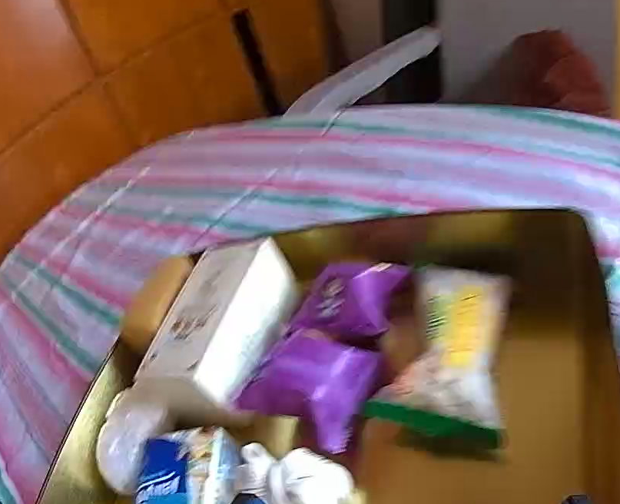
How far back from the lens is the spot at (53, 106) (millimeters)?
854 mm.

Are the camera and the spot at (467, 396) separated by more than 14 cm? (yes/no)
Yes.

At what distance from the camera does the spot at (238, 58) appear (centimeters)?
117.6 cm.

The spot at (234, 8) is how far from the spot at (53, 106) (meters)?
0.528 m.

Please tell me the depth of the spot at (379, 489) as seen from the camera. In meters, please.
0.193 m.

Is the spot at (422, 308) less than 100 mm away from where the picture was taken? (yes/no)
No.

